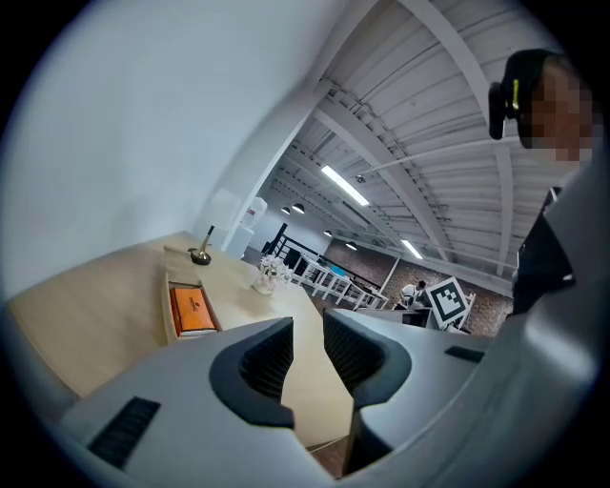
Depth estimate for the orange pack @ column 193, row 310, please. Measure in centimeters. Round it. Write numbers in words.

twenty-seven centimetres

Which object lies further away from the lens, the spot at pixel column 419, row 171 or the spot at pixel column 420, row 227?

the spot at pixel column 420, row 227

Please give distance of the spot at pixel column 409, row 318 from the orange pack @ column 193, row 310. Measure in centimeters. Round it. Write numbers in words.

forty-three centimetres

